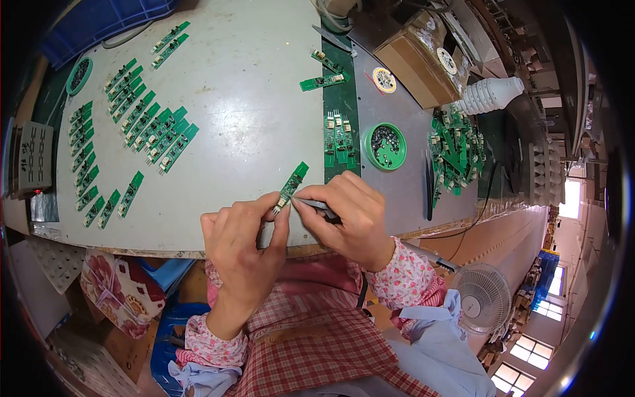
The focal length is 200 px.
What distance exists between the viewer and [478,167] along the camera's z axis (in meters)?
0.364

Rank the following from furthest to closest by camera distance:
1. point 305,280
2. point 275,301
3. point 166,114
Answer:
point 305,280, point 275,301, point 166,114

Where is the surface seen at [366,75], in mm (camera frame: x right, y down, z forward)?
(78, -183, 256)

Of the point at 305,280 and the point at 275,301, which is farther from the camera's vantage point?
the point at 305,280

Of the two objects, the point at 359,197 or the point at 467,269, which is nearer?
the point at 359,197

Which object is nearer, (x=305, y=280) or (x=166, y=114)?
(x=166, y=114)

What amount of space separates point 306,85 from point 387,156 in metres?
0.147

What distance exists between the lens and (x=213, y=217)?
190 mm

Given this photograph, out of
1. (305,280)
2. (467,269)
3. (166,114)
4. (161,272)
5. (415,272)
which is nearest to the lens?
(166,114)

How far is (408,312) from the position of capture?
0.889 ft

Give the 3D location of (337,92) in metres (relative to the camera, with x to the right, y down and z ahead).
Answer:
(0.031, -0.139, 0.241)

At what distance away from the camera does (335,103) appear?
9.52 inches

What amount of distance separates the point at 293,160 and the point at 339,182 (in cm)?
6.3

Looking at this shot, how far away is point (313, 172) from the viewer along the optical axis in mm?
238

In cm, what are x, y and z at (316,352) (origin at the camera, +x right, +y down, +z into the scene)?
(0.3, 18.5, 19.3)

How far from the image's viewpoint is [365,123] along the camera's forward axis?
261 mm

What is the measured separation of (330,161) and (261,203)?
0.347ft

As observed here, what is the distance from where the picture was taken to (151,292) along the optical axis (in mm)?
388

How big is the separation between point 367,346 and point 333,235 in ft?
0.520

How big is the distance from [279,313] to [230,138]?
0.304 m

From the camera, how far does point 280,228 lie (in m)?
0.213

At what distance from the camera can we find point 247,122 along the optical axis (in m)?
0.210

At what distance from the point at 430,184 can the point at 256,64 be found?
1.047 feet
